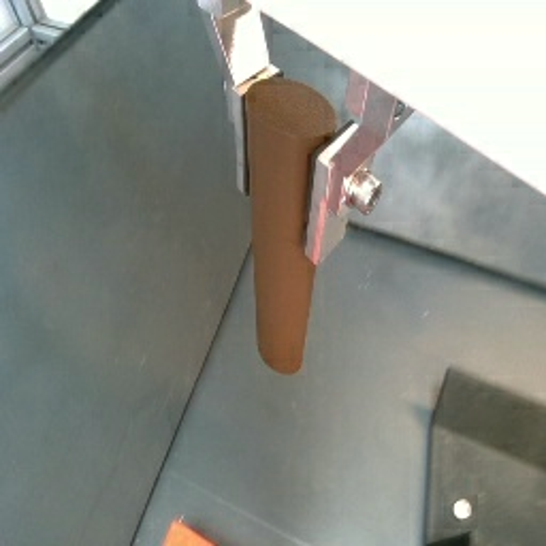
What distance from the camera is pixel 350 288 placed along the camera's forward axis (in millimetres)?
354

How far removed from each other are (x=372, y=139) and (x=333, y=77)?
0.291m

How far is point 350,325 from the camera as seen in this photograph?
33.5 centimetres

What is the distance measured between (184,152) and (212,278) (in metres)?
0.095

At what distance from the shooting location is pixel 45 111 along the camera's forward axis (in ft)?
0.792

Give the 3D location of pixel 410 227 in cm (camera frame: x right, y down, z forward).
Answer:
(15.9, -4.0, 36.8)

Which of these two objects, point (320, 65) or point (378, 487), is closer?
point (378, 487)

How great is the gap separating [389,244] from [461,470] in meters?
0.184

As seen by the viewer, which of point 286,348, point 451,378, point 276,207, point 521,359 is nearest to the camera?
point 276,207

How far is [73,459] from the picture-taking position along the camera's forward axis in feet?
0.747

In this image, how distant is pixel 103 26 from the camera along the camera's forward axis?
11.02 inches

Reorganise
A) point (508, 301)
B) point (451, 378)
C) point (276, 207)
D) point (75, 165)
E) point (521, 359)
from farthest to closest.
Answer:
point (508, 301) > point (521, 359) > point (451, 378) > point (75, 165) > point (276, 207)

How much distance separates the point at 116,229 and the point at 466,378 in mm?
299

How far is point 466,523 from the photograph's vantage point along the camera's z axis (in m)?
0.251

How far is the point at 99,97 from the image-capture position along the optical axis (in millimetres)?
270

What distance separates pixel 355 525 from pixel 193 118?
0.311 meters

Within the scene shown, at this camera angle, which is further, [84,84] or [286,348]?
[84,84]

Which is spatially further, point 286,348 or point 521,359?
point 521,359

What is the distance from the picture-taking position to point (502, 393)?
266 mm

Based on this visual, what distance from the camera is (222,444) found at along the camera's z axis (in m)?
0.286

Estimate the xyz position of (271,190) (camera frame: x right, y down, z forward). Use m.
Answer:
(0.002, -0.027, 0.141)

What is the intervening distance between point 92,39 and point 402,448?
36.5 cm

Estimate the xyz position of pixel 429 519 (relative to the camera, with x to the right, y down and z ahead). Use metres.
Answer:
(0.125, 0.140, 0.253)
